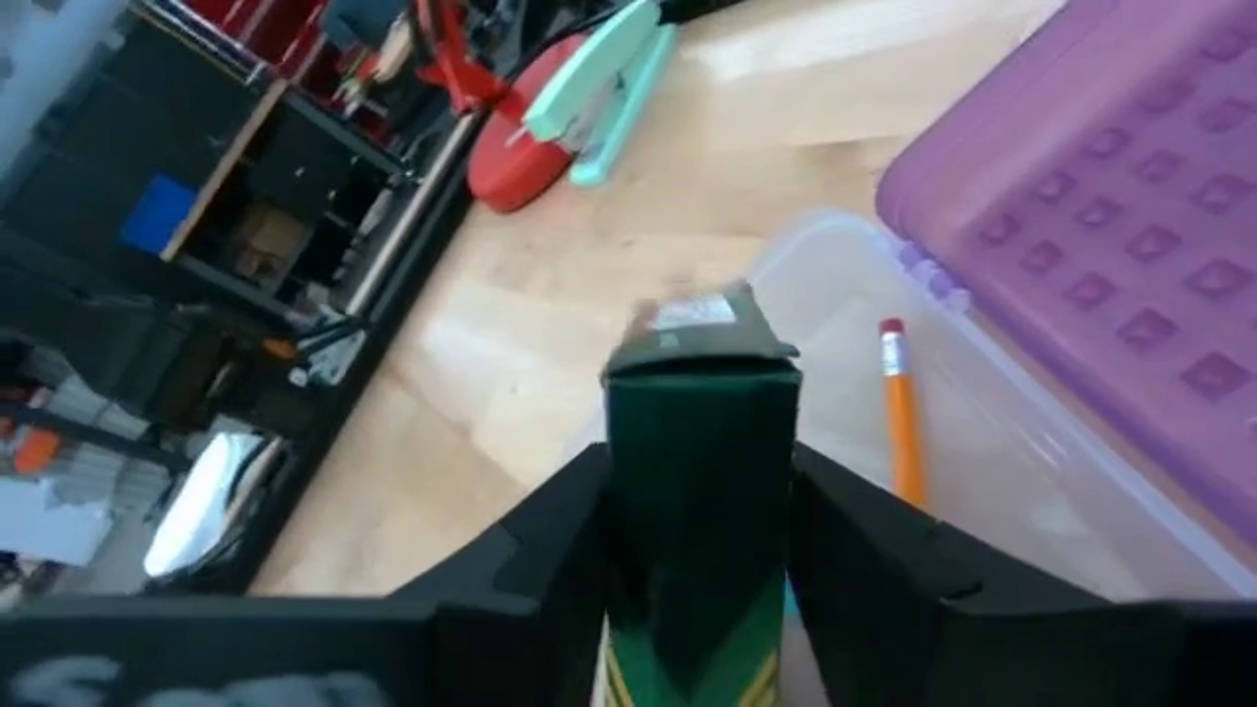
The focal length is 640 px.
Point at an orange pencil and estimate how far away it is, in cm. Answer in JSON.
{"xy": [900, 395], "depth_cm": 17.6}
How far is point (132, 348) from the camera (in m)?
0.426
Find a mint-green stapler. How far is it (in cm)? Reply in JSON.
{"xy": [586, 107], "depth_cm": 38.5}
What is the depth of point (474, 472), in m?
0.341
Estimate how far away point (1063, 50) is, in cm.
17.3
